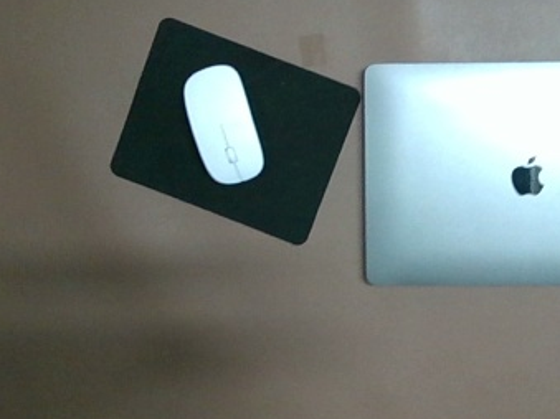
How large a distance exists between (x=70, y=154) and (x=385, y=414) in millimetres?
406

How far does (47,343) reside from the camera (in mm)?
679

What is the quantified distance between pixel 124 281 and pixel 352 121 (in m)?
0.28

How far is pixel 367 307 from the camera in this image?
62.2 centimetres

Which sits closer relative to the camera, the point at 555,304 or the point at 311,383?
the point at 555,304

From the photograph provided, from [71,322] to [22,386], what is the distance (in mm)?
89

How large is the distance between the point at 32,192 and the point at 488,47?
467mm

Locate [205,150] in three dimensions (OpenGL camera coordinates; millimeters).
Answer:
(-68, 55, -612)

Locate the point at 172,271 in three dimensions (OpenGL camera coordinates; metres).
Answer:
(-0.105, -0.061, -0.650)

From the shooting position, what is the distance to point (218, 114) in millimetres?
605

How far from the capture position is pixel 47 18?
0.64 metres

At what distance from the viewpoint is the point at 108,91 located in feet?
2.11

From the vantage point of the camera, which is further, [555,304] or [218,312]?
[218,312]

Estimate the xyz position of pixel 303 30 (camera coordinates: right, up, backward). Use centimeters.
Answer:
(2.3, 16.9, -60.6)

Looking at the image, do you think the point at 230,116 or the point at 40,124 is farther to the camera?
the point at 40,124

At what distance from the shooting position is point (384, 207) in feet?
1.99

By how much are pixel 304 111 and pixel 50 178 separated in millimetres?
263

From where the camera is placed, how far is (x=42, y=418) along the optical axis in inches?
27.09

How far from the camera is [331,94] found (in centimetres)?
60.7

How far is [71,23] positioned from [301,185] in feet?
0.89

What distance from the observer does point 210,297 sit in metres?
0.65
